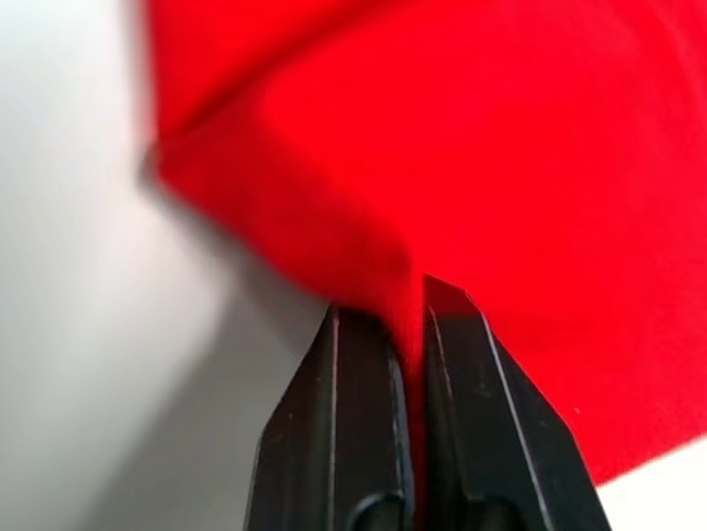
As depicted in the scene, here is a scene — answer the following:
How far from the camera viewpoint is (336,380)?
6.4 centimetres

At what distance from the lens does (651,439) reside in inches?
4.40

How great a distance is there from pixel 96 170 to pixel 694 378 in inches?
4.67

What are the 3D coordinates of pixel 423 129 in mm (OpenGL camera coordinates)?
(13, 25, -108)

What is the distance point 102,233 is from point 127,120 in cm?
1.9

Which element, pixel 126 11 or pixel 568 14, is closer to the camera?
pixel 126 11

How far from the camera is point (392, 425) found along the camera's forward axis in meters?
0.06

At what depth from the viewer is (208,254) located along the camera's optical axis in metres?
0.09

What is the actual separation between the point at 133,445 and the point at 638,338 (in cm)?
9.4

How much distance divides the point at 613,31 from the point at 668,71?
0.02m

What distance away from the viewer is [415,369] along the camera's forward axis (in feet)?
0.22

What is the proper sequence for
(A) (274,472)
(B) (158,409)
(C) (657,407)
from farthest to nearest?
(C) (657,407) → (B) (158,409) → (A) (274,472)

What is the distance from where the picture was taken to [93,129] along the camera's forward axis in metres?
0.09

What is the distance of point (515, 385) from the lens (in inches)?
2.57

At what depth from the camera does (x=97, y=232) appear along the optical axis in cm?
8.6

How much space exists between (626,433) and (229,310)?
0.246ft

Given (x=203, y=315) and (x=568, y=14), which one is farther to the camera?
(x=568, y=14)

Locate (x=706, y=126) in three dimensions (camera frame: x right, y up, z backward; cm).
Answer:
(10.0, 3.9, -16.3)

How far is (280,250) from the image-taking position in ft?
0.27

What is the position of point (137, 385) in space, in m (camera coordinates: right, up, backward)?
(-0.030, -0.016, -0.083)

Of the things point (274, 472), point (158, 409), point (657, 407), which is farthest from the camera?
point (657, 407)

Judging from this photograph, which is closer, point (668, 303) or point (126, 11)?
point (126, 11)

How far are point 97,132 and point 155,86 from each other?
1.1cm
